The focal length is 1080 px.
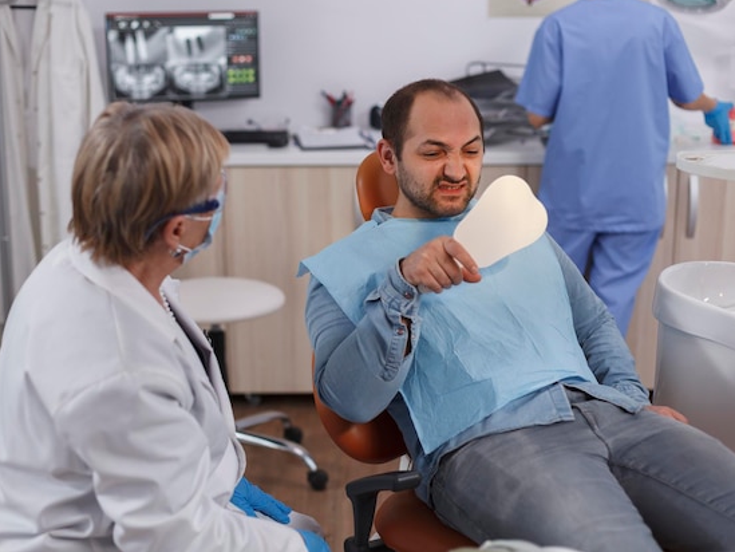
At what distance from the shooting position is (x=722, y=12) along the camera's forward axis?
3.46 metres

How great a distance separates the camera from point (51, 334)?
123 cm

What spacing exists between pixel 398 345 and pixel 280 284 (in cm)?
176

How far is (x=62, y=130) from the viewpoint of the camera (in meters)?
3.12

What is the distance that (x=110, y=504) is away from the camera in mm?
1206

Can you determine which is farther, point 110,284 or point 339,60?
point 339,60

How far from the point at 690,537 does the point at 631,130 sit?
1.61 metres

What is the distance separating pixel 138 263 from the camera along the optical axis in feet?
4.31

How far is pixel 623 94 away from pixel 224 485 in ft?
6.20

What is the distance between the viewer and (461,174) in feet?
6.08

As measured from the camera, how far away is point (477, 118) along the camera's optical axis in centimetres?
188

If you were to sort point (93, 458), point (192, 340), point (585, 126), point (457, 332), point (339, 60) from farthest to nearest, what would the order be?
point (339, 60), point (585, 126), point (457, 332), point (192, 340), point (93, 458)

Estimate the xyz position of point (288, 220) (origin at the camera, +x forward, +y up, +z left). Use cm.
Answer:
(324, 17, 24)

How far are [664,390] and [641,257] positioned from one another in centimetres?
114

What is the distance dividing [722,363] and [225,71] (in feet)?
6.59

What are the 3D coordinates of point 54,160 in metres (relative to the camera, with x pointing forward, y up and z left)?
(3.14, 0.33, 0.91)

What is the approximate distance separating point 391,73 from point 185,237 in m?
2.31

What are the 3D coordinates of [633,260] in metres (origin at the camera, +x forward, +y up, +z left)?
(3.06, 0.04, -0.75)

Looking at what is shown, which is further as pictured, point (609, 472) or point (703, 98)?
point (703, 98)

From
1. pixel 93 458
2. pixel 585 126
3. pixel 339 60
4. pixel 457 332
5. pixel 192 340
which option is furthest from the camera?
pixel 339 60

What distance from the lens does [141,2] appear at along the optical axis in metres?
3.47

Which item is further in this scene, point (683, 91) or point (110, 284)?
point (683, 91)

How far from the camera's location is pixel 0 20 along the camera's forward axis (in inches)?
125
